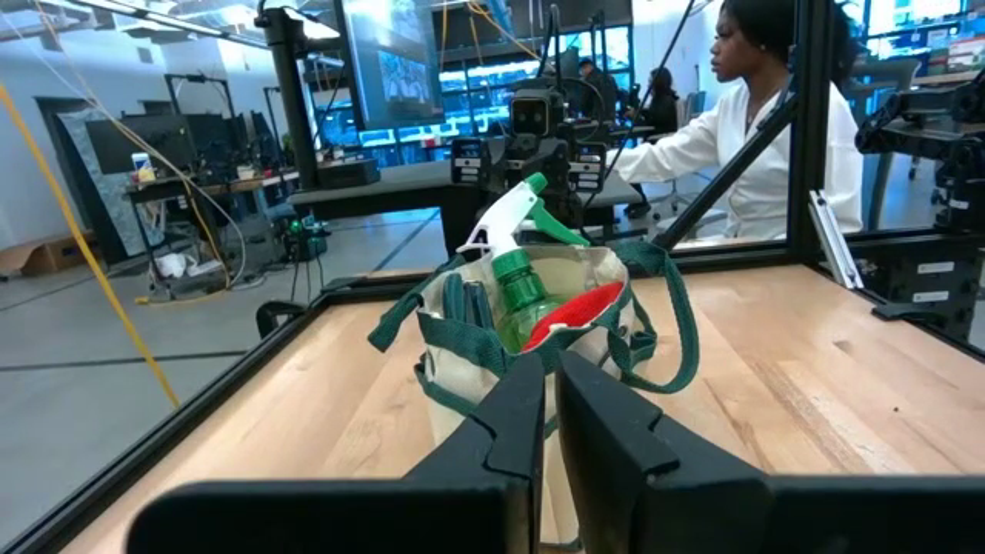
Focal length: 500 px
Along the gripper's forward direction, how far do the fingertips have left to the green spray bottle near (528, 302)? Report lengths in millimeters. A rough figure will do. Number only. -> 260
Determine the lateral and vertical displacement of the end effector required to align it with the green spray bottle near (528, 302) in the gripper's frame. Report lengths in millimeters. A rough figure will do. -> 13 to the right / 91 down
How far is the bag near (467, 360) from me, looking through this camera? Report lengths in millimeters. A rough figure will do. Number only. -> 271
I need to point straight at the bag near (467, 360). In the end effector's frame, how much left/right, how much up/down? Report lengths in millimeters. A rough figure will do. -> 27 to the left / 78 down
